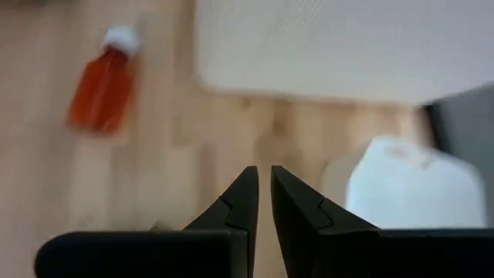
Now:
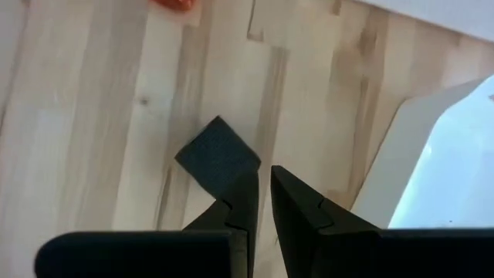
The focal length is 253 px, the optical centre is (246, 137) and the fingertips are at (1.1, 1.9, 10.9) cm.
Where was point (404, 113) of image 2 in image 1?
[328, 176]
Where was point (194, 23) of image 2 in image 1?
[123, 143]
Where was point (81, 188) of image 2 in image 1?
out of view
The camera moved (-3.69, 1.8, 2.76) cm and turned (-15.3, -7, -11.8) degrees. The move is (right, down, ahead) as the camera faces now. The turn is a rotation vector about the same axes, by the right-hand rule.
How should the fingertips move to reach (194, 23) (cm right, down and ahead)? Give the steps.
Match in image 1: (123, 143)
Lens distortion: small
With the camera's turn undone = (123, 143) rotated by (15.3, 7, 11.8) degrees = (163, 54)
Shift in x = 163 - 194 = -31 px
Pixels from centre = 163 - 246 = -83 px
Depth = (focal length * move right - pixels from centre * move ahead) / shift = (253 * (-3.69) - (-83) * 2.76) / (-31) = (-933.57 - (-229.08)) / (-31) = -704.49 / (-31) = 22.7 cm
Right of the camera = (x - centre x) * depth / focal length = (194 - 246) * 22.7 / 253 = -4.7 cm
Down from the camera = (y - centre y) * depth / focal length = (23 - 137) * 22.7 / 253 = -10.2 cm
From the fingertips = (right, down, depth) - fingertips = (-4.7, -10.2, 22.7) - (1.1, 1.9, 10.9) = (-5.8, -12.1, 11.8) cm
Between the fingers? no
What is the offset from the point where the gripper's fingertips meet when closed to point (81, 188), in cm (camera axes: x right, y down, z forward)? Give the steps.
Match in image 1: out of view, so can't triangulate
Depth ≈ 21.9 cm
Right of the camera = (x - centre x) * depth / focal length = (81 - 246) * 21.9 / 253 = -14.3 cm
Down from the camera = (y - centre y) * depth / focal length = (188 - 137) * 21.9 / 253 = 4.4 cm
From the fingertips = (right, down, depth) - fingertips = (-14.3, 4.4, 21.9) - (1.1, 1.9, 10.9) = (-15.4, 2.5, 11.0) cm
Between the fingers? no
